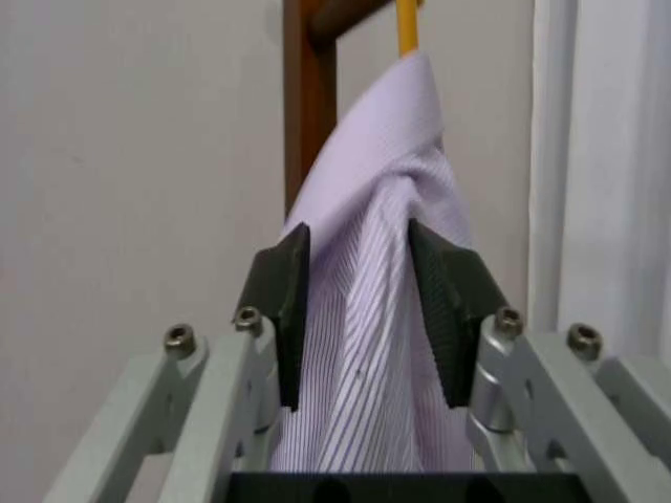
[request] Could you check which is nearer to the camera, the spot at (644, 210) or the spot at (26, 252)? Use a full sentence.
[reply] Looking at the spot at (644, 210) and the spot at (26, 252), the camera sits closer to the spot at (26, 252).
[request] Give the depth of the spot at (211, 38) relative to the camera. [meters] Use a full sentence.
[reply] In this image, the depth of the spot at (211, 38) is roughly 0.351 m.
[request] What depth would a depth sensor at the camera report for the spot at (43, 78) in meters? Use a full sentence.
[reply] Along the camera's viewing axis, the spot at (43, 78) is 0.297 m out.
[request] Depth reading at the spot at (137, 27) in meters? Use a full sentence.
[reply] The spot at (137, 27) lies at roughly 0.324 m from the camera.
